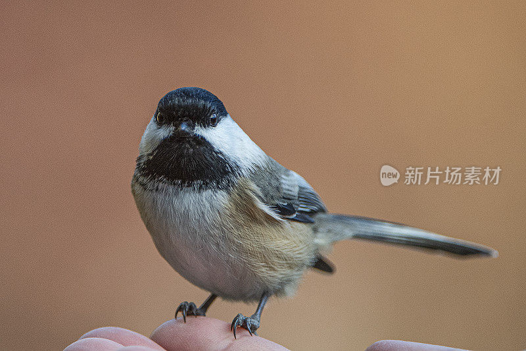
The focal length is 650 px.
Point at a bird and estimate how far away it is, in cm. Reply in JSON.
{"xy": [242, 211], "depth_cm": 18.8}
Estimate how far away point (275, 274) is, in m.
0.20
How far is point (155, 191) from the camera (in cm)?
18.5
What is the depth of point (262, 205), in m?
0.19
